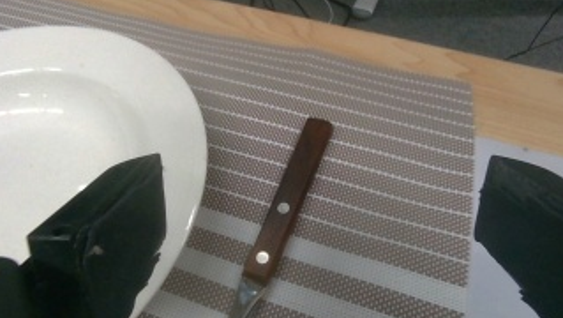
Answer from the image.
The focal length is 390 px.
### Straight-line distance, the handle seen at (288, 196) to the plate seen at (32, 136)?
0.152 m

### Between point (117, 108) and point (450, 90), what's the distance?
0.211 m

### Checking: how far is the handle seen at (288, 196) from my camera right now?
0.195 m

